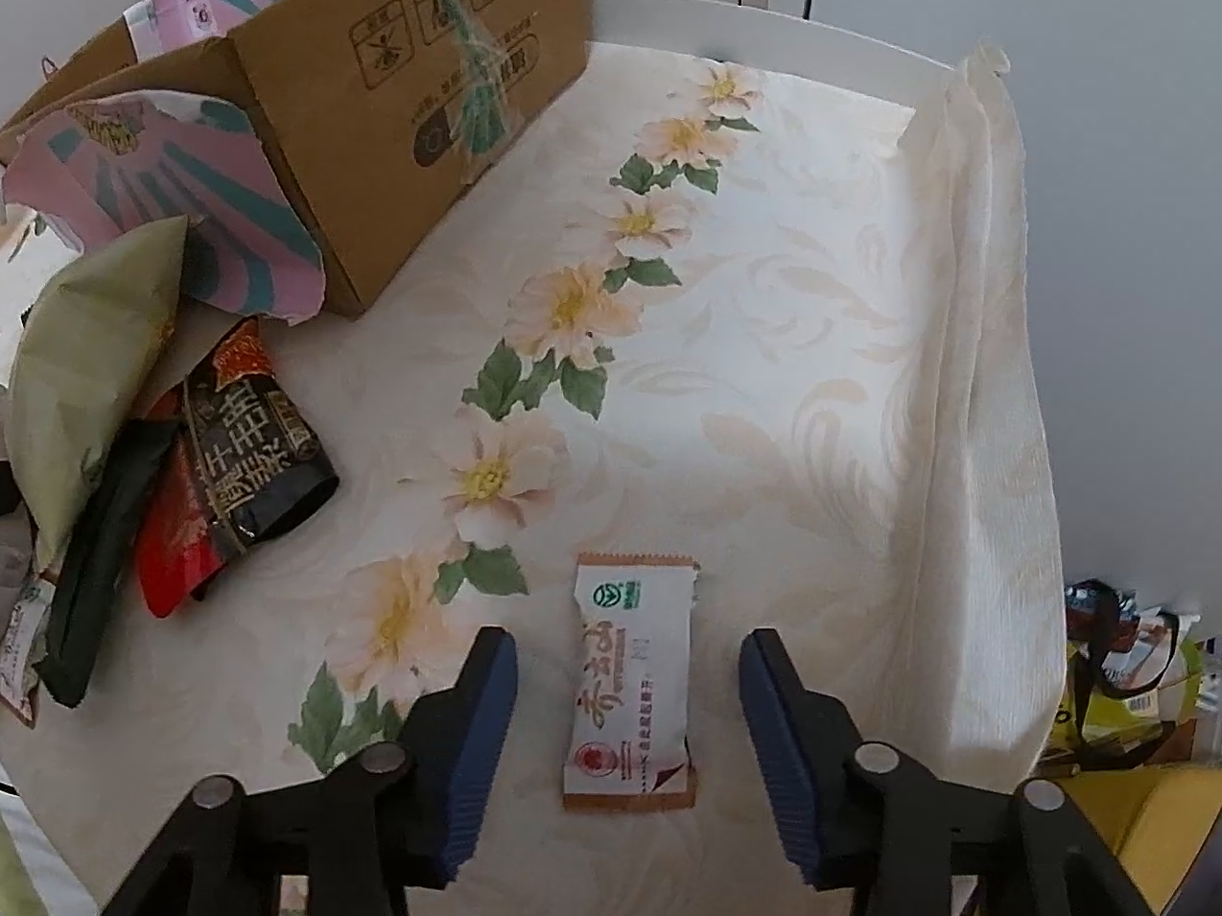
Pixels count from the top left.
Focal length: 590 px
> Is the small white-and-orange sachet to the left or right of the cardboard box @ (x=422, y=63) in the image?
right
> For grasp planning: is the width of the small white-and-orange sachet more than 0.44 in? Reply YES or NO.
YES.
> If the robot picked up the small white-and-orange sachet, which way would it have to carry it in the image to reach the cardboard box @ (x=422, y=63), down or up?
up
